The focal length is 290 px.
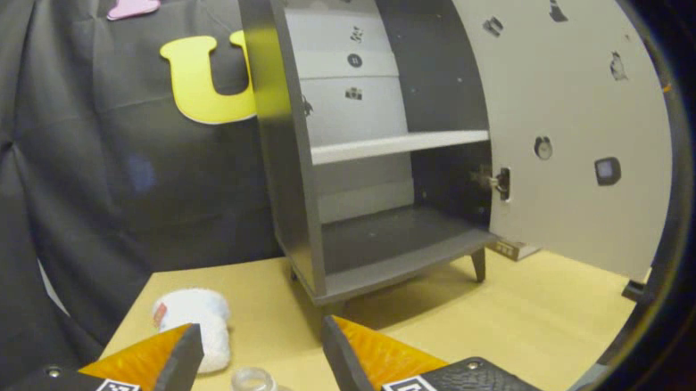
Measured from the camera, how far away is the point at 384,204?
723mm

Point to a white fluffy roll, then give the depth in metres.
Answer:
(198,314), 0.361 metres

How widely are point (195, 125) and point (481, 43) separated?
71.7 centimetres

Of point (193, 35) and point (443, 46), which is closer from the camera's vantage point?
point (443, 46)

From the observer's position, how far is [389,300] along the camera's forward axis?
0.552 metres

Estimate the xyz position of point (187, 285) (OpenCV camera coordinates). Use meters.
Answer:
(-0.396, 0.276, 0.618)

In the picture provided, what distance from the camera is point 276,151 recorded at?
18.64 inches

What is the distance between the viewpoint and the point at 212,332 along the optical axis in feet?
1.139

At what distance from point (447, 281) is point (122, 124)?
94.2cm

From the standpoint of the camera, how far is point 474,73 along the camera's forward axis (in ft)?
1.534

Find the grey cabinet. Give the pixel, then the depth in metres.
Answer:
(318, 125), 0.636 metres

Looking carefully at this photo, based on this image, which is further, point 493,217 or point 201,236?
point 201,236

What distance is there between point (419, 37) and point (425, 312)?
663 millimetres

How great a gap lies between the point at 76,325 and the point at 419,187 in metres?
1.134

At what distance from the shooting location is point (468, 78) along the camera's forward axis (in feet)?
1.603

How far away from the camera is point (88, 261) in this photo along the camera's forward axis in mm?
551

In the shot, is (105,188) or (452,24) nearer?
(452,24)

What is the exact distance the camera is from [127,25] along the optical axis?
51.8 centimetres

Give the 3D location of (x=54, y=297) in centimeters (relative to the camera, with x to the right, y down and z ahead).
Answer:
(-82.9, 38.7, 45.1)
